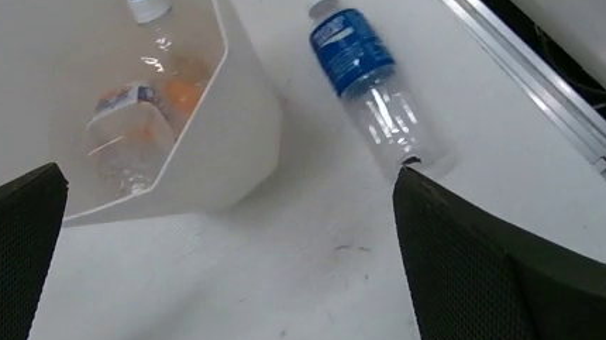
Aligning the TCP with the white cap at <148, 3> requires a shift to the left.
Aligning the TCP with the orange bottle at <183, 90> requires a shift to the left.
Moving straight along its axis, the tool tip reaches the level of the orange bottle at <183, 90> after 25.8 cm.
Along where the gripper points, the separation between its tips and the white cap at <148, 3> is 27.4 cm.
